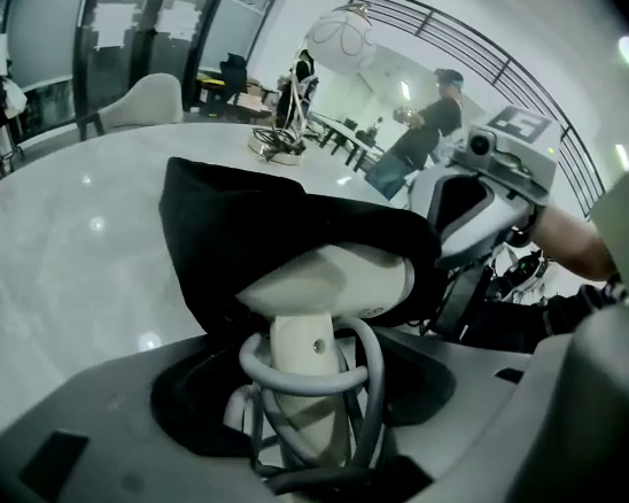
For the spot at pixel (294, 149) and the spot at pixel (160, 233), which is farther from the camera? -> spot at pixel (294, 149)
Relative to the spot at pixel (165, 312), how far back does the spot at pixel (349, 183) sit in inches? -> 16.4
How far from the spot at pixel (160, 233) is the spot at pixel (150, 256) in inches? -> 1.2
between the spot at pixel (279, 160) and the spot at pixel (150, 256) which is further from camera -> spot at pixel (279, 160)
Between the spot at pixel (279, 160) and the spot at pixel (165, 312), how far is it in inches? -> 14.9
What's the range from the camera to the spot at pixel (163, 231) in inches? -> 6.1
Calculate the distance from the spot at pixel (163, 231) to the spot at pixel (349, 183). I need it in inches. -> 20.2
